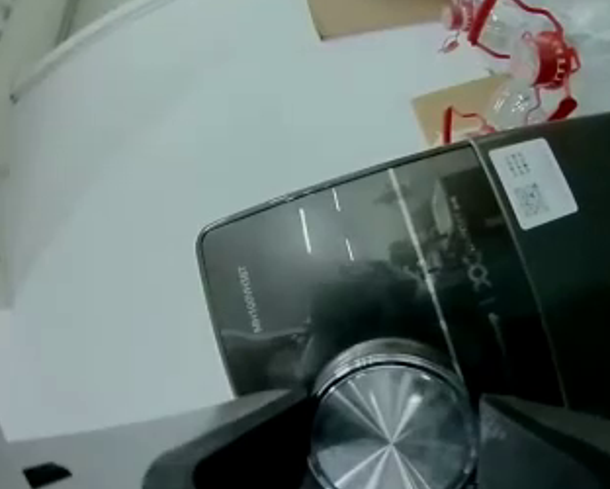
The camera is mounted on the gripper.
The surface at (566, 106) is further than the surface at (481, 327) by how much, in cm? Number only. 11.5
Give the depth of the round silver dial at (392, 423) relative to the camera. (in cm) Number only. 8.5
Is the glossy control panel at (403, 261) nearer to the camera than the surface at (212, 286), or the other way round? glossy control panel at (403, 261)
Report the depth value at the surface at (372, 239). (in cm) Number only. 11.7
I'd like the distance from the camera to the surface at (343, 223). (in cm) Number only. 12.2
Please report the distance between the lens and the surface at (609, 239). (in cm) Number only. 8.6
